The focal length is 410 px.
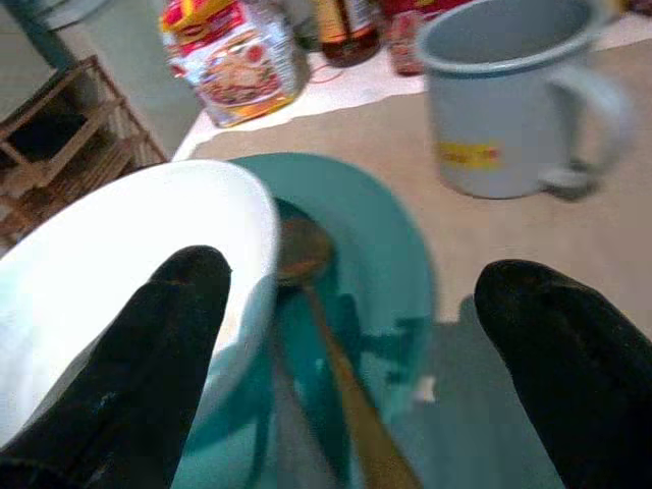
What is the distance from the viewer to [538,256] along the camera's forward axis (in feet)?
0.58

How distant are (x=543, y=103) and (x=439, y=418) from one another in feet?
0.42

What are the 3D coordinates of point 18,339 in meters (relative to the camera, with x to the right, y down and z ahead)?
(-0.136, 0.045, 0.183)

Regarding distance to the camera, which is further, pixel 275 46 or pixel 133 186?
pixel 275 46

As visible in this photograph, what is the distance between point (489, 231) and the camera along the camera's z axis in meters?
0.19

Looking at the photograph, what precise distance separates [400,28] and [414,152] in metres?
0.11

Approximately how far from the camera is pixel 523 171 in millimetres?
189

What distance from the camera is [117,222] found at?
20.8 centimetres

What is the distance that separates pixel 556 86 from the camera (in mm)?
161

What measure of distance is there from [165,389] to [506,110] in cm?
16.4

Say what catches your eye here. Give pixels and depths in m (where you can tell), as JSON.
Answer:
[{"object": "grey mug", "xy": [504, 96], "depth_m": 0.168}, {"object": "spoon", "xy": [324, 337]}]

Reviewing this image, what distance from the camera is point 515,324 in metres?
0.08

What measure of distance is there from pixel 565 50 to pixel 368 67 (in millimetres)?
232

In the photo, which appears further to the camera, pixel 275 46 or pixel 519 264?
pixel 275 46

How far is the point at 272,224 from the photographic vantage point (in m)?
0.15

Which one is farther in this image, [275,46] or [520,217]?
[275,46]

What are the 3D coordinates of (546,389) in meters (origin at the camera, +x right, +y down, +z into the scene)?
(0.042, 0.028, 0.078)

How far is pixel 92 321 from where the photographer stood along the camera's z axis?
0.20 m
